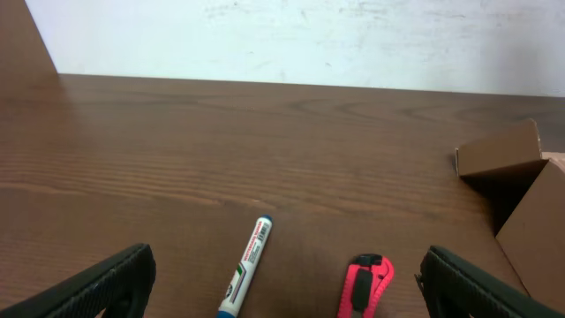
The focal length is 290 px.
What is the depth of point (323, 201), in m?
0.32
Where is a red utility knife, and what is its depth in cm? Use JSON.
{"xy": [369, 269], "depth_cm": 24.3}
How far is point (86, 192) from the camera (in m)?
0.33
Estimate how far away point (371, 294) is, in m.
0.23
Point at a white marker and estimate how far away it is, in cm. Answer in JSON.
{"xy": [232, 299], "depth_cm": 21.9}
